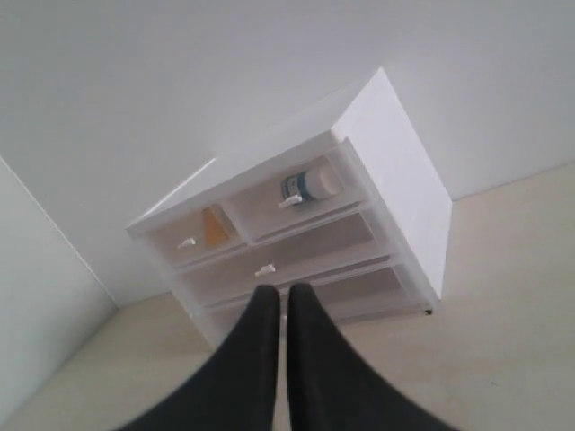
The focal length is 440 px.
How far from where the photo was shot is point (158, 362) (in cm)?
75.7

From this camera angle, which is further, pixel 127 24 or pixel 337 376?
pixel 127 24

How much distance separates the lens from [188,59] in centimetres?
74.7

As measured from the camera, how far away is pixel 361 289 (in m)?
0.55

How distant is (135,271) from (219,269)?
552 millimetres

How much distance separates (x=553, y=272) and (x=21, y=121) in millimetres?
1023

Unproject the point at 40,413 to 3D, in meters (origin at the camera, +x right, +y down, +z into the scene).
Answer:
(-0.461, 0.409, 0.839)

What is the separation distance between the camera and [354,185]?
471mm

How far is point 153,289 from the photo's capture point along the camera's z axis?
1.08 metres

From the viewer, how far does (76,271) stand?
1.14 meters

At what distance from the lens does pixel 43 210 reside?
3.556 ft

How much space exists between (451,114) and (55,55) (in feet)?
2.39

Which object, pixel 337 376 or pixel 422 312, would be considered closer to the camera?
pixel 337 376

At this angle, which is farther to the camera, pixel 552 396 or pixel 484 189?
pixel 484 189

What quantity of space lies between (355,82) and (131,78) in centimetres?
41.9

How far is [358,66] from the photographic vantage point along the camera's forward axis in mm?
657

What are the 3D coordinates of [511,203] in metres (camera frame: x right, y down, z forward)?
(0.316, 0.010, 0.627)
